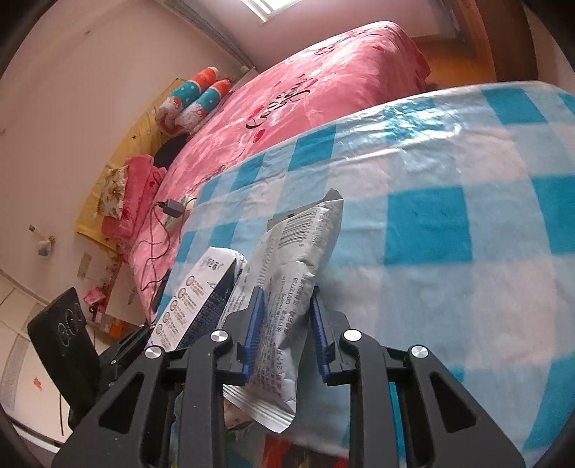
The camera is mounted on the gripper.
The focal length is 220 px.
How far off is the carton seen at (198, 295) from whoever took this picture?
16.7 cm.
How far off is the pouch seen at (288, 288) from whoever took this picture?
10.6 cm.
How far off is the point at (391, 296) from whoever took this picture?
11.6 cm.
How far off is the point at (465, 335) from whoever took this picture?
7.8 cm.
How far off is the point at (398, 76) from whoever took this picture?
55.7 cm.
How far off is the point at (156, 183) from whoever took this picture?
145.4 cm.
